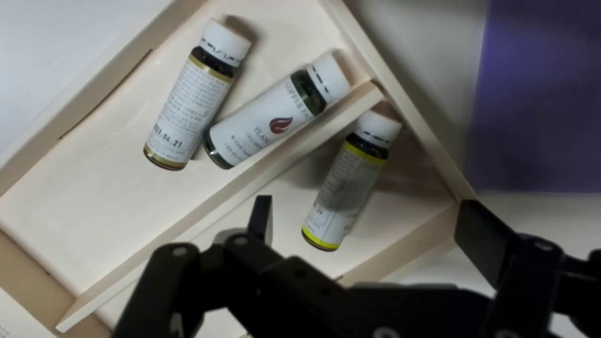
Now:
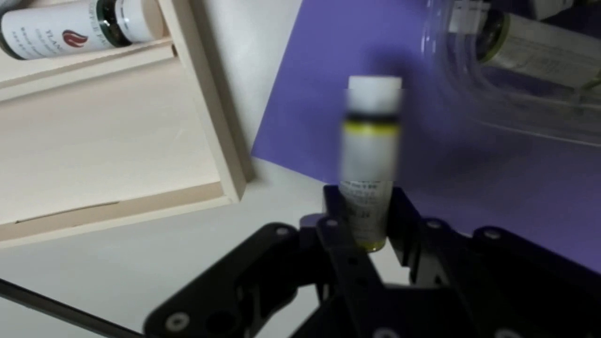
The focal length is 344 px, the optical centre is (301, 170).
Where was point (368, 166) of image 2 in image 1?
out of view
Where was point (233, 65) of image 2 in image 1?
[423, 87]
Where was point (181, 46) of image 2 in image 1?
[393, 84]
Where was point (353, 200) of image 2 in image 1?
moved
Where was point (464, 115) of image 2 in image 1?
out of view
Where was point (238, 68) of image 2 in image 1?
[429, 88]
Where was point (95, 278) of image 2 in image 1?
out of view
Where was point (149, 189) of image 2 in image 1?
[364, 252]
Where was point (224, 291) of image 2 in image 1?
on the gripper
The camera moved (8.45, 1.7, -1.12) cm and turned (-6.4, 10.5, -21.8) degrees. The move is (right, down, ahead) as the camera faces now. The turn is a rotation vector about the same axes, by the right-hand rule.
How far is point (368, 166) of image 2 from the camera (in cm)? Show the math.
Same point in image 1: out of view, so can't triangulate
Estimated depth ≈ 14.4 cm
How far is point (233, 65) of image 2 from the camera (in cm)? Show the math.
Same point in image 1: (423, 87)
Lens distortion: small
Corrected for the turn = (423, 87) rotated by (6.4, -10.5, 21.8) degrees = (387, 91)
Disparity in x = 387 - 233 = 154 px
Pixels from centre = 387 - 301 = 86 px
Depth = (focal length · move right - pixels from centre · move ahead) / disparity = (344 · 8.45 - 86 · (-1.12)) / 154 = (2906.8 - (-96.32)) / 154 = 3003.12 / 154 = 19.5 cm
